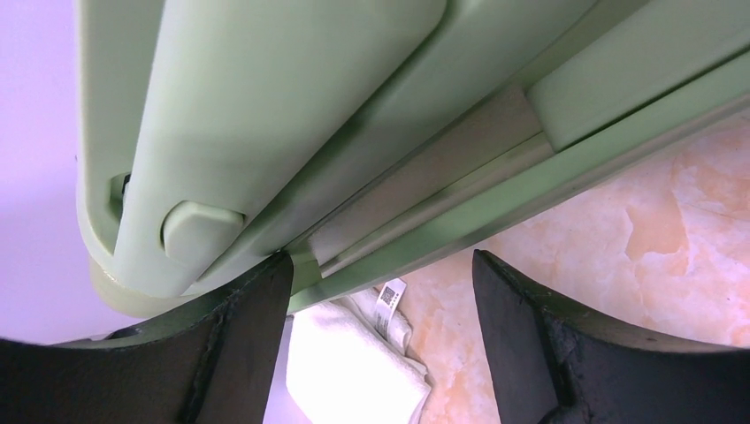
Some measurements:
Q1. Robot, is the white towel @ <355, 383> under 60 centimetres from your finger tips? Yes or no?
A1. Yes

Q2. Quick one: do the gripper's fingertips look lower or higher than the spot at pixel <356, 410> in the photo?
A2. Higher

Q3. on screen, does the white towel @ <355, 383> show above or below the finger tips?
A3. Below

